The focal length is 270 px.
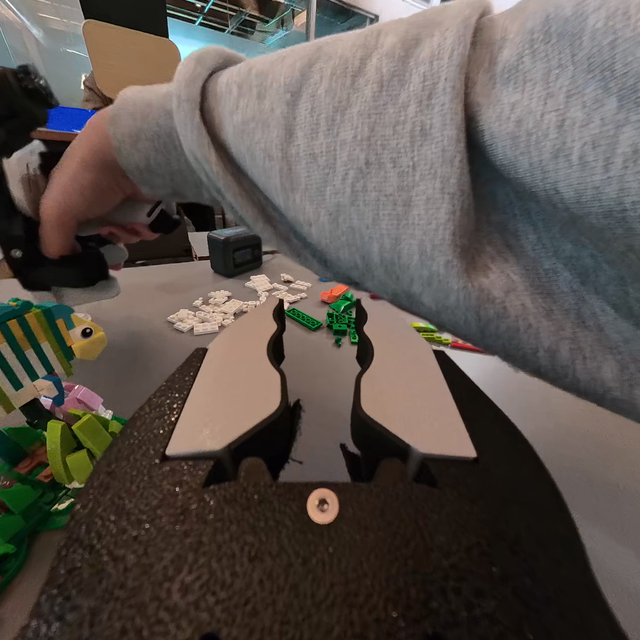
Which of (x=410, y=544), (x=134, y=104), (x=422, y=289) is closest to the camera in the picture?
(x=410, y=544)

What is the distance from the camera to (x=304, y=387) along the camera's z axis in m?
0.231

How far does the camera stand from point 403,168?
0.285ft

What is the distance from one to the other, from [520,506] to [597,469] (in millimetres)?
218

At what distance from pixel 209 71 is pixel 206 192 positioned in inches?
2.87

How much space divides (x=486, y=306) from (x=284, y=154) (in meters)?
0.094

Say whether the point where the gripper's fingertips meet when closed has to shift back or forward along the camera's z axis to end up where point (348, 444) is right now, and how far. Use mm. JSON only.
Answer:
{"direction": "forward", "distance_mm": 45}

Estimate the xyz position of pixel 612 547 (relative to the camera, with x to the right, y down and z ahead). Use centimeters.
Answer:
(16.3, 12.7, 14.9)

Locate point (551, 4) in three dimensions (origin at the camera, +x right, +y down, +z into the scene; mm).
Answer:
(62, -84, 72)

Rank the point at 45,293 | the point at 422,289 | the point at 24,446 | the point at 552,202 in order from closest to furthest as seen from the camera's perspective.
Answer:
the point at 552,202 → the point at 422,289 → the point at 24,446 → the point at 45,293

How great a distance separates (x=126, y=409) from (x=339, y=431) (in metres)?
0.158

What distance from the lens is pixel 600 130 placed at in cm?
6.4

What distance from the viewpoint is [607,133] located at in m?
0.063

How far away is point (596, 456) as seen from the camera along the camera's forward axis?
198 millimetres

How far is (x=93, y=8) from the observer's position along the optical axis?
988 mm

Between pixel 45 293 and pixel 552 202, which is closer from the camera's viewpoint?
pixel 552 202

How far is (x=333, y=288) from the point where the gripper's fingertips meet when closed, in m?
0.243

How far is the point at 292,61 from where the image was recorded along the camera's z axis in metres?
0.101

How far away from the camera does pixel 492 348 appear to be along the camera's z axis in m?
0.109

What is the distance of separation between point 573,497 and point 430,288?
187mm

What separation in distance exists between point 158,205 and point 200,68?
0.438 ft

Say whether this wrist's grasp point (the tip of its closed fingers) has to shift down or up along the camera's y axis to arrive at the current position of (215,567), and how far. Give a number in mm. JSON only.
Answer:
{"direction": "down", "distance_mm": 49}

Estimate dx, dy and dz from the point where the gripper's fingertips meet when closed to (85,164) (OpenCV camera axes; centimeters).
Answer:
(-14.5, -8.6, 2.2)

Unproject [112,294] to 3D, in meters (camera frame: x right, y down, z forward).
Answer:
(-0.186, -0.023, 0.241)

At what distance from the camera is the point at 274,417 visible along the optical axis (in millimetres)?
70

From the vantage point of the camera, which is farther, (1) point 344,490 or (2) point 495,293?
(2) point 495,293

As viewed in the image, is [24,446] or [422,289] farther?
[24,446]
